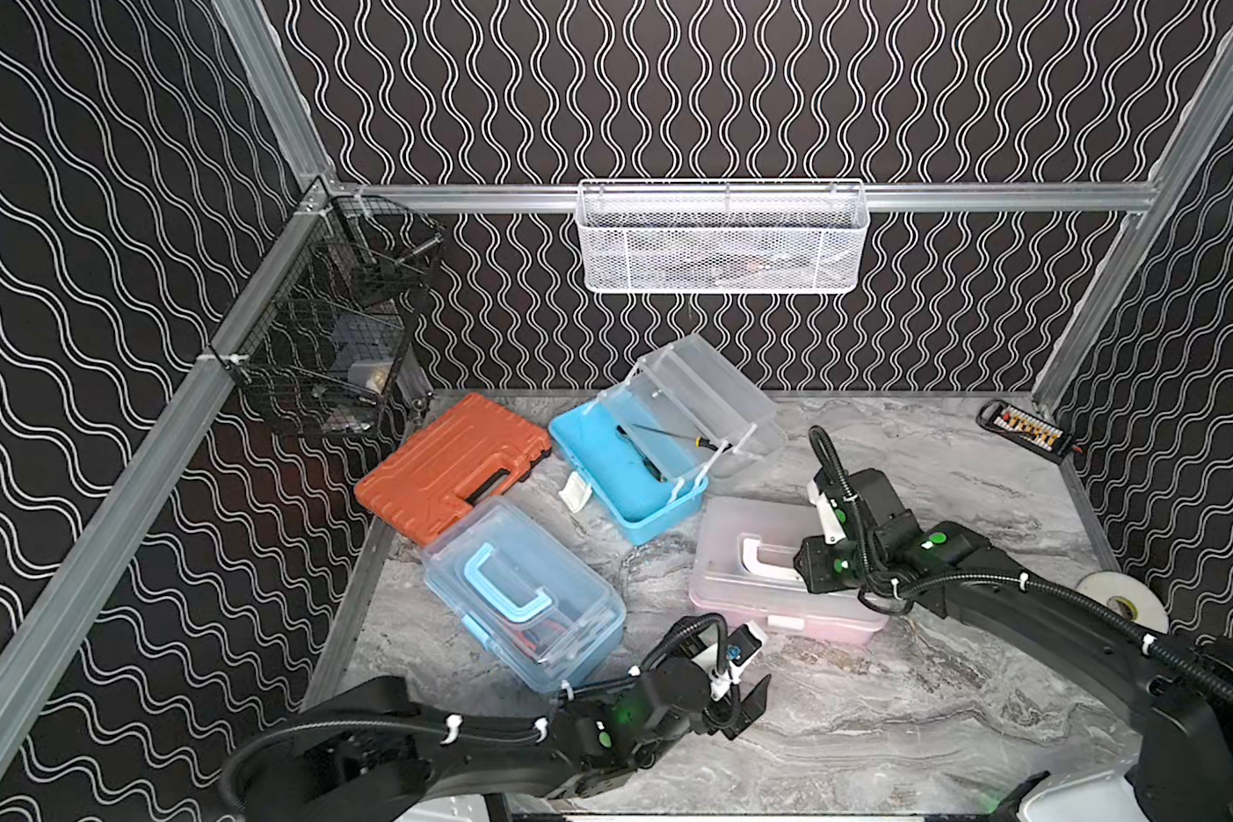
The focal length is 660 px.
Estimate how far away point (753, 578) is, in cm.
85.1
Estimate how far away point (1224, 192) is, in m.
0.84
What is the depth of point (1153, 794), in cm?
46.3
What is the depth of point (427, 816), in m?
0.56
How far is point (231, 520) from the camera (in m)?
0.77
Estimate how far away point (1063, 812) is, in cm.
59.8
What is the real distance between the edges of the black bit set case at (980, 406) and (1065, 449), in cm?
15.7
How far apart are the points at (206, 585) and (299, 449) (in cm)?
23.6
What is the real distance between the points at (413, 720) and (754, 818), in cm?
48.3
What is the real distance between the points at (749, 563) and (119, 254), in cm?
73.2
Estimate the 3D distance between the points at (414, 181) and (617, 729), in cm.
81.0
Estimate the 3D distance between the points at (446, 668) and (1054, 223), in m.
1.10
